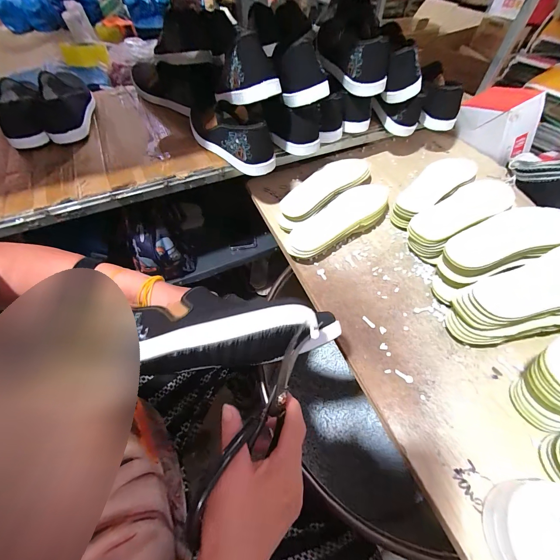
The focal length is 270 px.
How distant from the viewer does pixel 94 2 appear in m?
1.100

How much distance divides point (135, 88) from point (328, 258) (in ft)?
2.366

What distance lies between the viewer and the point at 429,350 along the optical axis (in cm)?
40.8

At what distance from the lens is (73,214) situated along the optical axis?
1.585 feet

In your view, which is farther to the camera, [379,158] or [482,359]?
[379,158]

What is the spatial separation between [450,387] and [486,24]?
2.327 meters

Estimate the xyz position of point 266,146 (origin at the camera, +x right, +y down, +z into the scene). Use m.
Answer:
(-0.028, -0.275, 0.554)

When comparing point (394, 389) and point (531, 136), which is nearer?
point (394, 389)

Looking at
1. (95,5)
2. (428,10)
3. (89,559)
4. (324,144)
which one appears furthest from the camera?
(428,10)

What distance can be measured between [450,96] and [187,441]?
0.869m

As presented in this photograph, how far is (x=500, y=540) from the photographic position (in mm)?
274

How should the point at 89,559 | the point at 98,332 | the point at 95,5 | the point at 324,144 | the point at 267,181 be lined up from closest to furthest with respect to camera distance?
the point at 89,559, the point at 98,332, the point at 324,144, the point at 267,181, the point at 95,5

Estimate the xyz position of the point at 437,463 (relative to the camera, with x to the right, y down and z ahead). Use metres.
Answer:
(0.191, 0.221, 0.326)

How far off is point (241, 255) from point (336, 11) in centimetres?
66.2

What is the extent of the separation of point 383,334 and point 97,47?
1196 millimetres

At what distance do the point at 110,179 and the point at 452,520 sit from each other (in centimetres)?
71.7

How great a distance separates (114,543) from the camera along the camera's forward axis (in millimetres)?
185

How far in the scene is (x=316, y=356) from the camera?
2.970ft

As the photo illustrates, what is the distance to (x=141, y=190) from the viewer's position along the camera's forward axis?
0.507 metres

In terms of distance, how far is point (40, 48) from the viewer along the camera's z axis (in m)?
1.135

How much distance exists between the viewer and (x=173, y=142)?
0.592 meters

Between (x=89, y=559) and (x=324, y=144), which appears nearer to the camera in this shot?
(x=89, y=559)

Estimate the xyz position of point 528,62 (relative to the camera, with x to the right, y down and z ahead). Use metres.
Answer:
(0.897, -0.784, 0.961)
